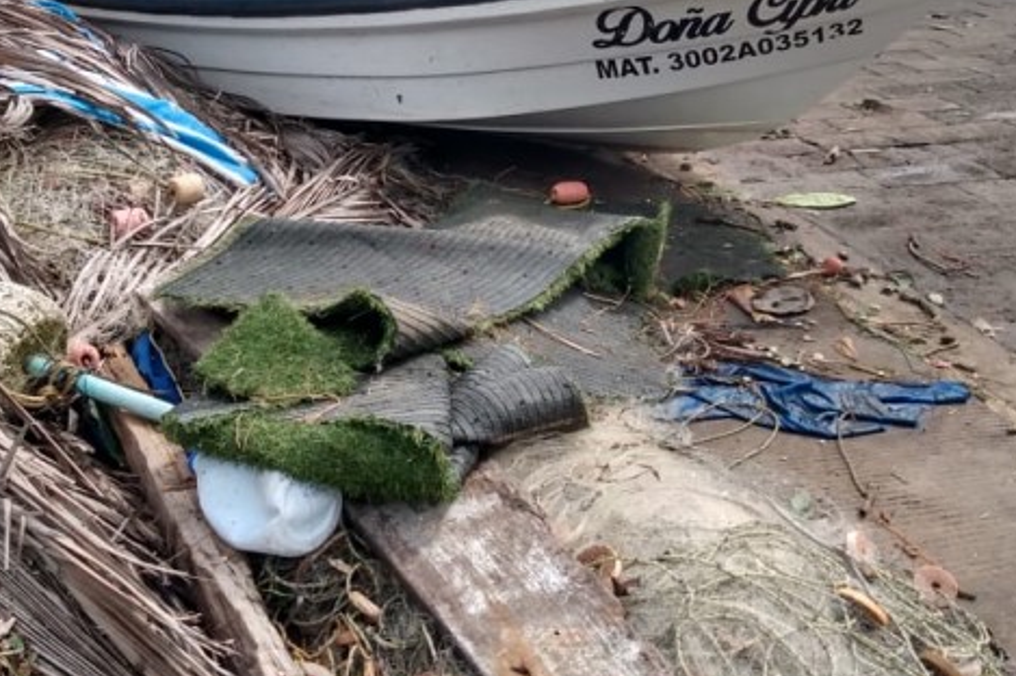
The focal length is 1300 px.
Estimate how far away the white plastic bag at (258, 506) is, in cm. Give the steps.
Edge pixels: (196, 488), (340, 520)
Real span: about 29.6 cm
Apparent span = sqrt((340 - 196)^2 + (520 - 488)^2) = 148 px
Distance from the camera = focal length * real span / apparent span = 1300 * 29.6 / 148 = 260.0 cm
